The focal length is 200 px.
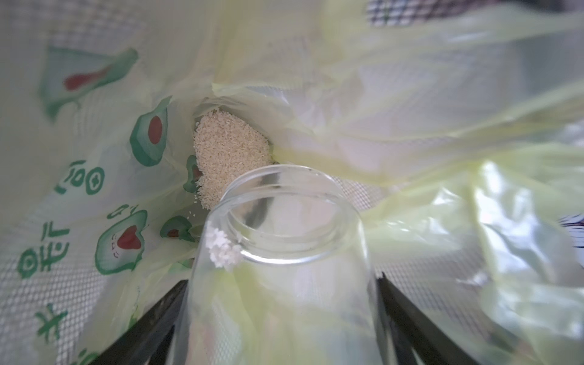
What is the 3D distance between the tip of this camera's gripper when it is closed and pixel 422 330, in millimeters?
53

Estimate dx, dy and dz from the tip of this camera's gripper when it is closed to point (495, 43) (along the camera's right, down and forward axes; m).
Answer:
(0.051, -0.081, -0.045)

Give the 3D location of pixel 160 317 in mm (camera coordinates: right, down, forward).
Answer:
(-43, 46, 71)

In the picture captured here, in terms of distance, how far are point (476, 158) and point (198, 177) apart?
248 millimetres

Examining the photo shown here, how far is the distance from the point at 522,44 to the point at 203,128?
9.57 inches

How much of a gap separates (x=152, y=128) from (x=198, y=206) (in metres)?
0.126

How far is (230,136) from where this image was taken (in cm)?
25.5

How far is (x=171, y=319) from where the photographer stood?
0.077 m

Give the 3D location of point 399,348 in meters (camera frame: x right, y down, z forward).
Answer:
(0.045, 0.063, 0.080)

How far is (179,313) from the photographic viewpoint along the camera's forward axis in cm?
8.3

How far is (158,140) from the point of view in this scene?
0.534ft

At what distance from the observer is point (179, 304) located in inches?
3.23

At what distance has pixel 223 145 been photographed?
0.833 ft

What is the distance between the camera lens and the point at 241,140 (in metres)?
0.262

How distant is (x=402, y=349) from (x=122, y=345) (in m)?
0.097

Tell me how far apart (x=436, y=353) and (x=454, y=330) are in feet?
0.252

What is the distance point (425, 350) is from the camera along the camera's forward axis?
0.064m

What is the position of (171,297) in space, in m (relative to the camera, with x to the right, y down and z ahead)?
(-0.045, 0.044, 0.080)

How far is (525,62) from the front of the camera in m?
0.051
